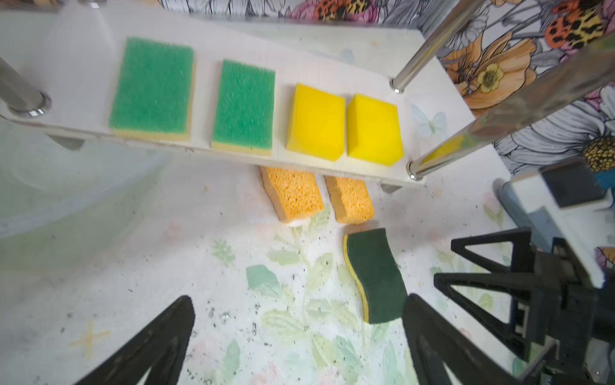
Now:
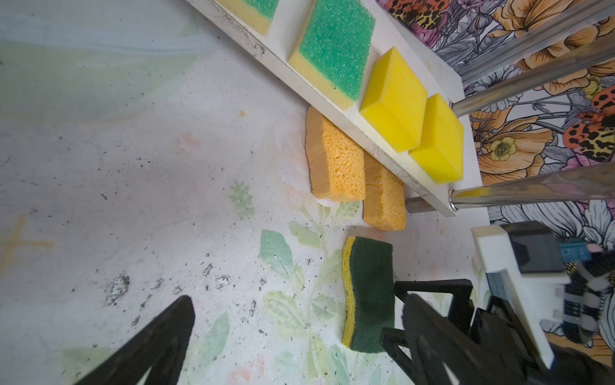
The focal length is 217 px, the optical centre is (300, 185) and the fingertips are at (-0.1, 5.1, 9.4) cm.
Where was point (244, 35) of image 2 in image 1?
[176, 148]
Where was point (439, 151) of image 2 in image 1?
[369, 145]
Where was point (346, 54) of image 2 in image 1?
[252, 119]
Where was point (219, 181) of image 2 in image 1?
[202, 246]
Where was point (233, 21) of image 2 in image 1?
[164, 145]
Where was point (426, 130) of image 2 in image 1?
[351, 132]
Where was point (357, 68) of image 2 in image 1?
[265, 123]
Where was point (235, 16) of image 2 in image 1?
[164, 141]
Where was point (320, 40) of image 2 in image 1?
[226, 124]
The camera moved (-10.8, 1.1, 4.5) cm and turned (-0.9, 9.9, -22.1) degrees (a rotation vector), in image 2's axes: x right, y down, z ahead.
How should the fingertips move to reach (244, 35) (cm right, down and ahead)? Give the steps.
Match in image 1: (176, 148)
Lens distortion: small
With the camera's turn undone = (176, 148) rotated by (0.9, -9.9, 22.1) degrees = (149, 83)
Parallax in x = 149 - 244 = -95 px
Pixels from centre = 149 - 300 = -151 px
Depth = (focal length * move right - pixels from centre * move ahead) / parallax = (217 * (-10.8) - (-151) * 4.5) / (-95) = (-2343.6 - (-679.5)) / (-95) = -1664.1 / (-95) = 17.5 cm
Right of the camera ~ -4.5 cm
Down from the camera ~ -11.4 cm
Offset = (right, down, depth) - fingertips = (-4.5, -11.4, 17.5) - (-0.1, 5.1, 9.4) = (-4.4, -16.5, 8.1) cm
Between the fingers? no
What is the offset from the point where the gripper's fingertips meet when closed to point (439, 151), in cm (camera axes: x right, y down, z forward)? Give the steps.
Match in image 1: (369, 145)
Lens distortion: small
With the camera's turn undone = (369, 145) rotated by (0.9, -9.9, 22.1) degrees = (340, 164)
Parallax in x = 340 - 439 = -99 px
Pixels from centre = 340 - 300 = 40 px
Depth = (focal length * move right - pixels from centre * move ahead) / parallax = (217 * (-10.8) - 40 * 4.5) / (-99) = (-2343.6 - 180) / (-99) = -2523.6 / (-99) = 25.5 cm
Right of the camera ~ 16.5 cm
Down from the camera ~ -3.8 cm
Offset = (right, down, depth) - fingertips = (16.5, -3.8, 25.5) - (-0.1, 5.1, 9.4) = (16.6, -8.9, 16.1) cm
Between the fingers? no
